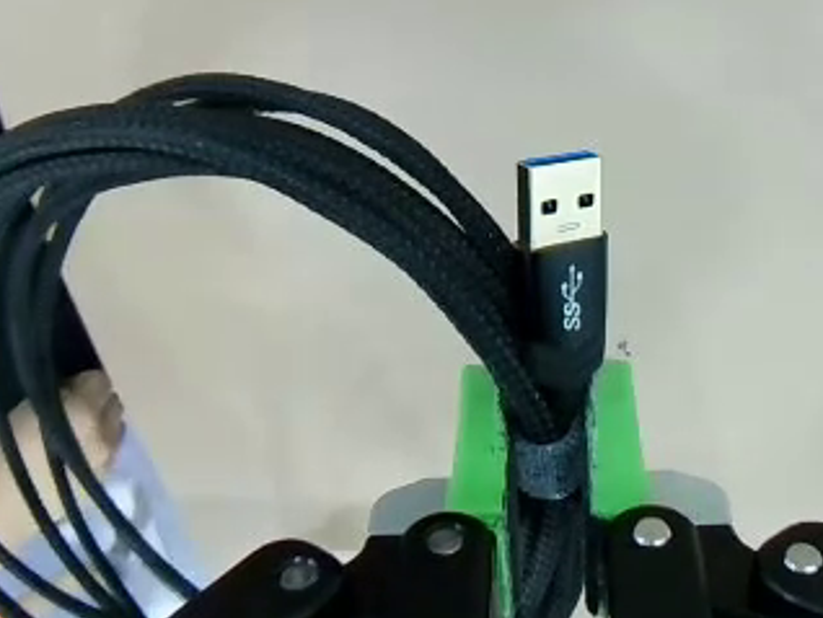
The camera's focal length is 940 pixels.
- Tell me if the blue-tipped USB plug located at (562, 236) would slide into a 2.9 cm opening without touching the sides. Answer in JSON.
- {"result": true}
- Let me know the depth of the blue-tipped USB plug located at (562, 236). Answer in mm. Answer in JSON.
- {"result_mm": 130}
